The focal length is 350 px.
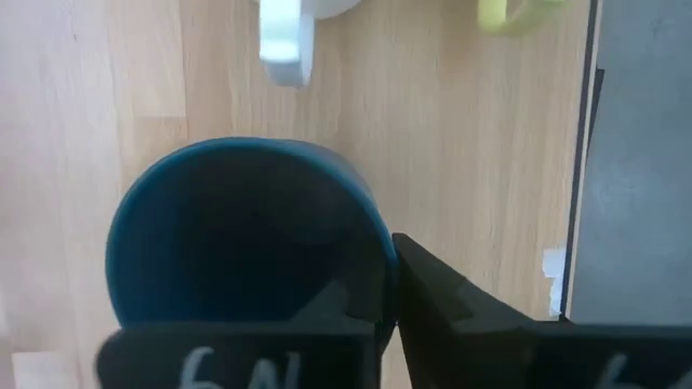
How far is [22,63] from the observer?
0.221 meters

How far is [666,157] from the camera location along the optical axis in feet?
3.317

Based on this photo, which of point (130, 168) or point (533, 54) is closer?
point (533, 54)

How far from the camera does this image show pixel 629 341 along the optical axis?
1.32 inches

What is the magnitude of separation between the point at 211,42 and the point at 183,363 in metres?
0.233

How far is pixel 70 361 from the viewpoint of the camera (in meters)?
0.260

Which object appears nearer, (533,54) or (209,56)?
(533,54)

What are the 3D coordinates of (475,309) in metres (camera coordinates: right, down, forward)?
(0.023, 0.021, 0.061)

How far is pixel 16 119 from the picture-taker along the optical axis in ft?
0.745

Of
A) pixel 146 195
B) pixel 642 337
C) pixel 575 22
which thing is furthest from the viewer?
pixel 575 22

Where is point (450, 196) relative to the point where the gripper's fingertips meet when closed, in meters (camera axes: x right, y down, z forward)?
(0.050, -0.016, 0.092)

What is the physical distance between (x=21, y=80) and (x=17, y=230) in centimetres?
10.2

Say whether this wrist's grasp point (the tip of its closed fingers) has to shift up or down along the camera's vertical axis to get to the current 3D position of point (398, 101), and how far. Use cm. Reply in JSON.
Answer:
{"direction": "up", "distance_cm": 6.9}

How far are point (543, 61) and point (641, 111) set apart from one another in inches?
43.13

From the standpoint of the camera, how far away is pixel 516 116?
19.5 cm

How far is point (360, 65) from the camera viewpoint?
0.189m

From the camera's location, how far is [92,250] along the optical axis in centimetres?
24.6

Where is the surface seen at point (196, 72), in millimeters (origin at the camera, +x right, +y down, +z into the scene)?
(-96, -78, 227)

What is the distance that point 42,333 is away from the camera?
0.255 metres

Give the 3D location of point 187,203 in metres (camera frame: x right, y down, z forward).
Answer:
(-0.052, 0.004, 0.116)

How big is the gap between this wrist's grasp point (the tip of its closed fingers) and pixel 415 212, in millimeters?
98

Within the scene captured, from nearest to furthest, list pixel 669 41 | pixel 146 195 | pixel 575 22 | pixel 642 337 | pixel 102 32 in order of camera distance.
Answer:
pixel 642 337 → pixel 146 195 → pixel 575 22 → pixel 102 32 → pixel 669 41

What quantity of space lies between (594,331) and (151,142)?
0.841 feet

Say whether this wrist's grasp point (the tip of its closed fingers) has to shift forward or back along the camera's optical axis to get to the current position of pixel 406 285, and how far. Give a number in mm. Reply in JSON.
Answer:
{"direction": "back", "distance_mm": 29}

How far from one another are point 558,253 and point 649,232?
3.823 feet

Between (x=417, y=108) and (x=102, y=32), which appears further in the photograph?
(x=102, y=32)

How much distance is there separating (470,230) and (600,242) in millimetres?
1112
